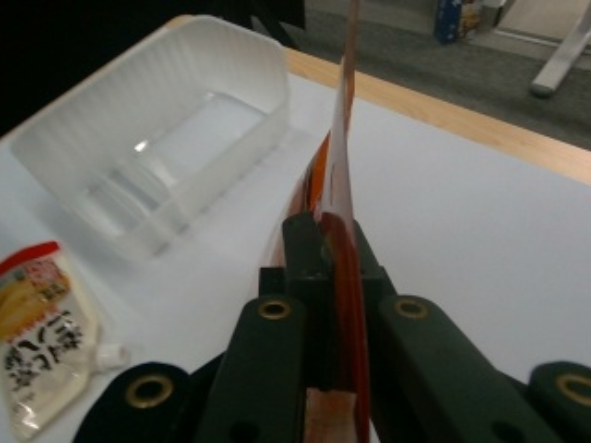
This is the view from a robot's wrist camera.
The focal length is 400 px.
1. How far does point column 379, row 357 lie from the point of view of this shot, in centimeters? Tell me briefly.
Point column 379, row 357 appears at a camera distance of 7.2 centimeters.
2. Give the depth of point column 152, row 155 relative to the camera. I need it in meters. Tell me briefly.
The range from the camera to point column 152, row 155 is 0.437 meters.
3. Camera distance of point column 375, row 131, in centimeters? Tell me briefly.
Point column 375, row 131 appears at a camera distance of 41.7 centimeters.
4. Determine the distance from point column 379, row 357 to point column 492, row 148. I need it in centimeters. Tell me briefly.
The 3D distance between point column 379, row 357 and point column 492, row 148 comes to 37.1 centimeters.
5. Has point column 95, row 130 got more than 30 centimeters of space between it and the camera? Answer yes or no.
yes
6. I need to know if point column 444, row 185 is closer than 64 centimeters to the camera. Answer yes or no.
yes
